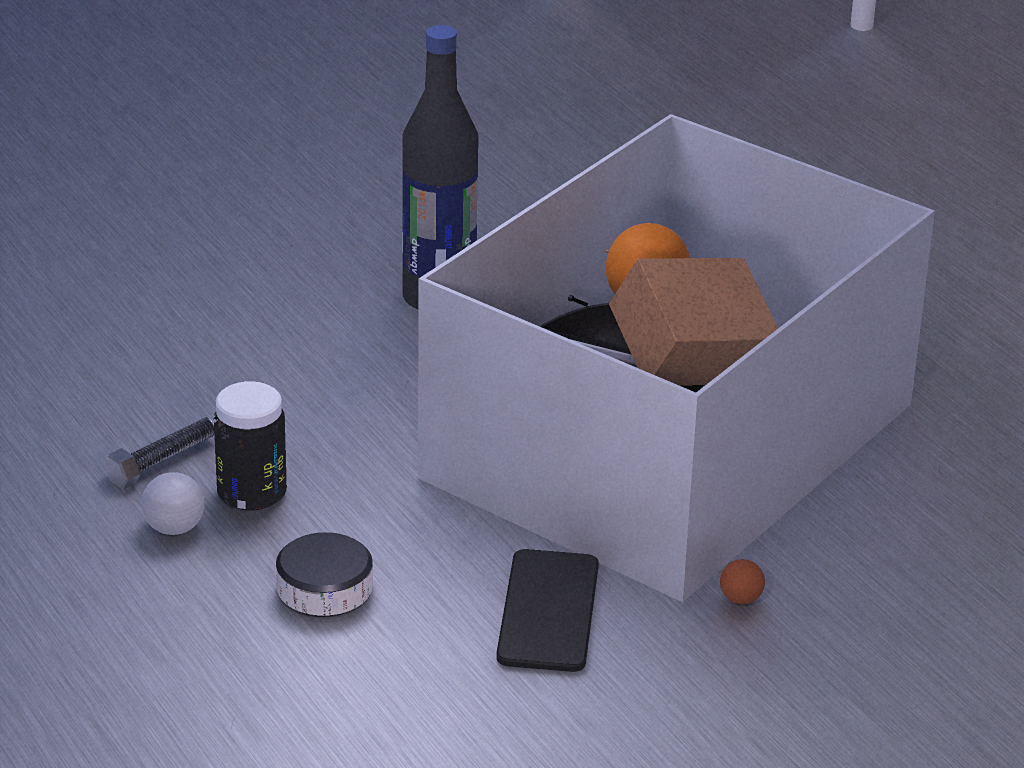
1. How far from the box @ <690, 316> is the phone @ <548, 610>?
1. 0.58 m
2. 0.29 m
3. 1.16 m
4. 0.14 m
2
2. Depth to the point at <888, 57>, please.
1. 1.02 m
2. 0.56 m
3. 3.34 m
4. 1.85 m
3
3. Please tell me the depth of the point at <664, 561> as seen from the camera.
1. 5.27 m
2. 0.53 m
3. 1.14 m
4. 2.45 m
4
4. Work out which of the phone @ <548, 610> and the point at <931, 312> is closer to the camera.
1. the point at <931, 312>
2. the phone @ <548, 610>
2
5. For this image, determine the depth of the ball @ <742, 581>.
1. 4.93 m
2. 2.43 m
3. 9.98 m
2
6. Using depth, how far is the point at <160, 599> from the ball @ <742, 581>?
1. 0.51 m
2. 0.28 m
1
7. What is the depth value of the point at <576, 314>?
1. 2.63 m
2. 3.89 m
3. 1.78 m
1
